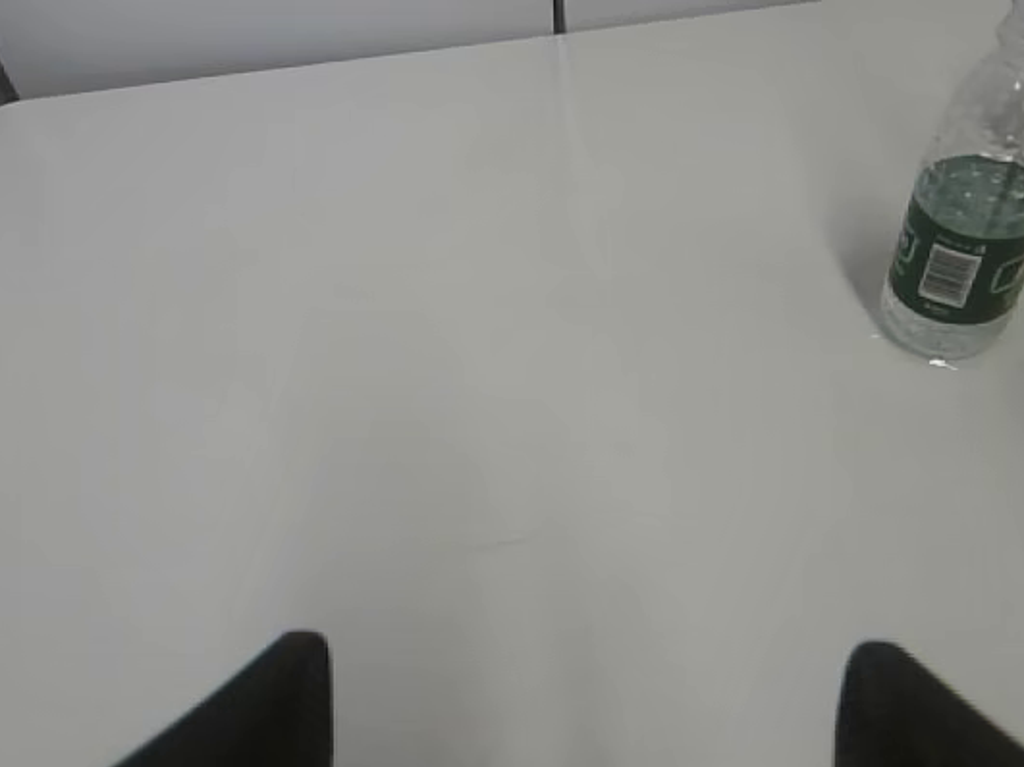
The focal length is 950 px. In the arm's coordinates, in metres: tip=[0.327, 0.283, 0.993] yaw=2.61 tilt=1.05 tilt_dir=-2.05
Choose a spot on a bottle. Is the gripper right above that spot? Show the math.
Bottle: at (970, 222)
Going straight down, the gripper lands: below the picture
Gap right in the picture ~ 0.154 m
Gap up in the picture ~ 0.280 m
Picture right, in the arm's axes = (cos(yaw), sin(yaw)) = (cos(2.61), sin(2.61)) = (-0.862, 0.507)
Picture up, in the arm's axes = (-sin(yaw), cos(yaw)) = (-0.507, -0.862)
Move = gap right * picture right + gap up * picture up = 0.154 * (-0.862, 0.507) + 0.280 * (-0.507, -0.862) = (-0.275, -0.163) m
New position = tip + move = (0.327, 0.283) + (-0.275, -0.163) = (0.052, 0.120) m
Length of the move = sqrt((-0.275)**2 + (-0.163)**2) = 0.320 m
Lined up (within 0.02 m)? 0.320 >= 0.02, so no
